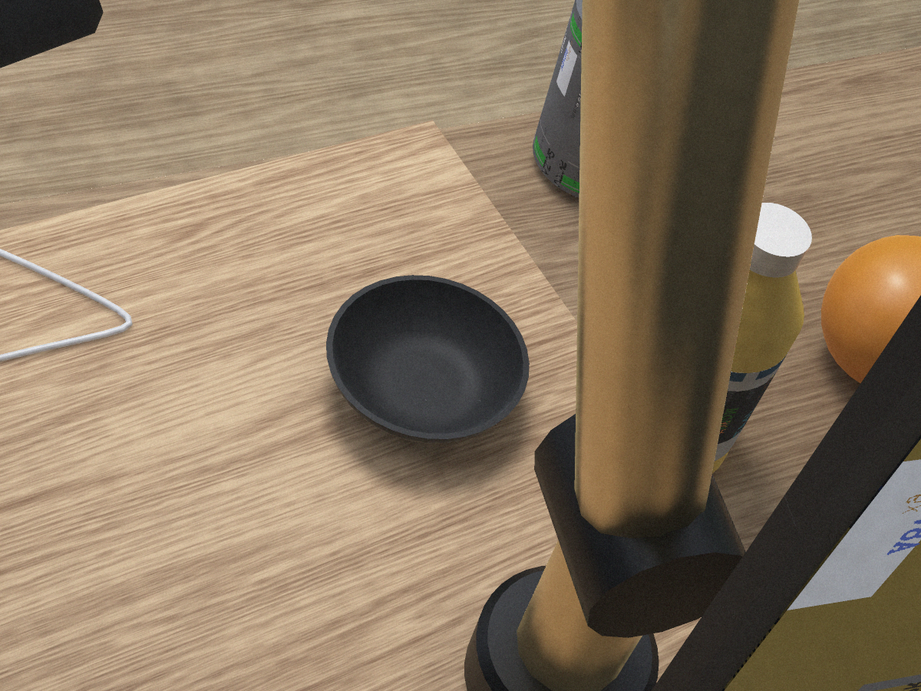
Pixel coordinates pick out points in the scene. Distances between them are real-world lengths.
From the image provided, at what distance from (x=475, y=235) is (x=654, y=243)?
0.420m

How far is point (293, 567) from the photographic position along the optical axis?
59.5 centimetres

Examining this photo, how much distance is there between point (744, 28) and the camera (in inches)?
10.49

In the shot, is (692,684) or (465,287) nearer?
(692,684)

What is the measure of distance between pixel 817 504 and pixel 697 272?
0.109m

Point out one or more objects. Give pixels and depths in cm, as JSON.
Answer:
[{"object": "bowl", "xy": [427, 358], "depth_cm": 67.3}]

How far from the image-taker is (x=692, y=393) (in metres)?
0.375

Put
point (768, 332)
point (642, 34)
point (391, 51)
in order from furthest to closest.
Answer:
point (391, 51), point (768, 332), point (642, 34)

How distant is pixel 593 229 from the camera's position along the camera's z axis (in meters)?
0.333

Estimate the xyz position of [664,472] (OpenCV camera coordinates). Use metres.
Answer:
(0.061, 0.038, 0.408)

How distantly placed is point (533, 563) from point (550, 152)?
246mm

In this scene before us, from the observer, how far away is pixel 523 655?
1.793 feet

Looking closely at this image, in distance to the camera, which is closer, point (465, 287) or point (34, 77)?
point (465, 287)

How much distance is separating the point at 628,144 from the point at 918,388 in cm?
11.2

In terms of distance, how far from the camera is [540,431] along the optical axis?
663 mm

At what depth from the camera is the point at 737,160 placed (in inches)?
11.79

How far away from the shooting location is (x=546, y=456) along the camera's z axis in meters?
0.481

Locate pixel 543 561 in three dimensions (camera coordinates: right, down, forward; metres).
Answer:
(0.038, 0.098, 0.619)
